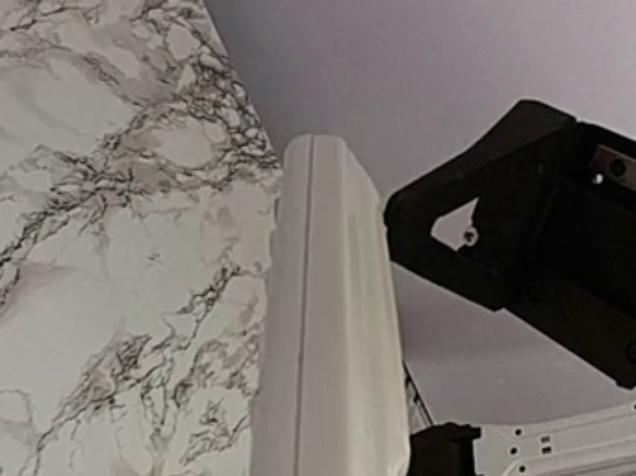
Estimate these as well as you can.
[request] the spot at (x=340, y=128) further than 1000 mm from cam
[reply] no
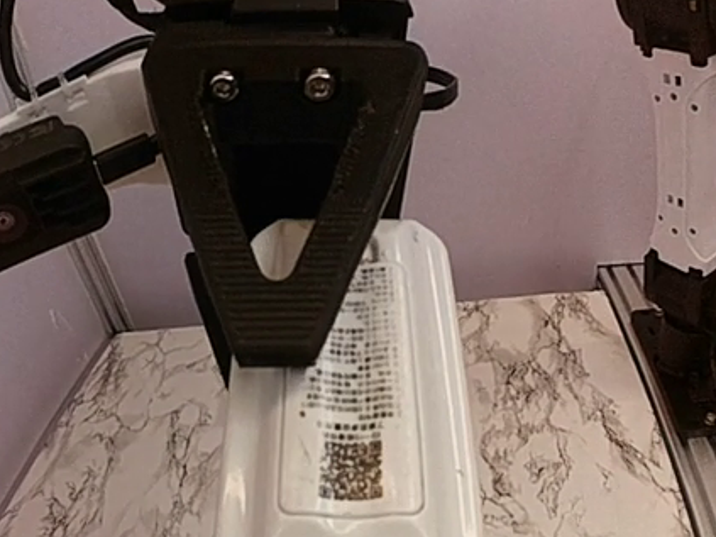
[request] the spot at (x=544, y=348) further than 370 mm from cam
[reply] yes
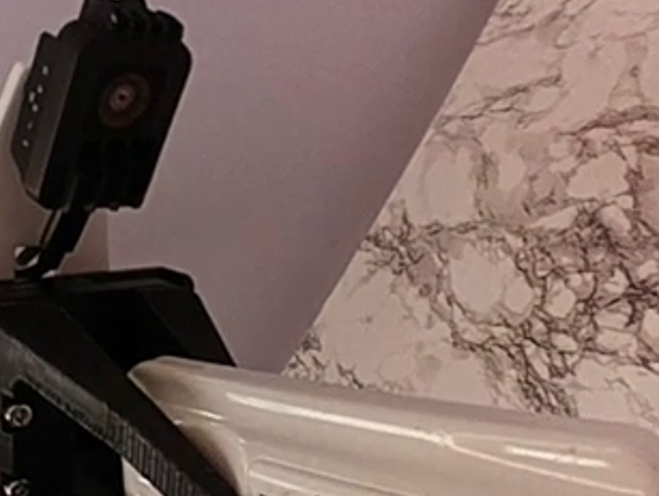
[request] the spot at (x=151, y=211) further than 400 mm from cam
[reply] yes
